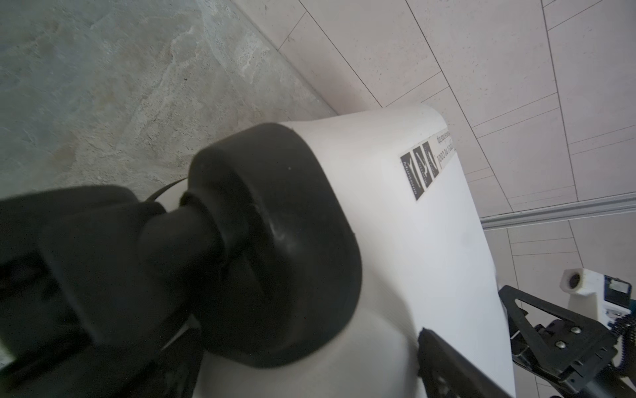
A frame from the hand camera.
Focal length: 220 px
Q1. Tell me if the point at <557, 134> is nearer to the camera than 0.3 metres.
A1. nope

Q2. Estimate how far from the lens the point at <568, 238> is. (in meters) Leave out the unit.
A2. 0.619

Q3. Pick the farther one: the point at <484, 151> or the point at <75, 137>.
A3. point at <484, 151>

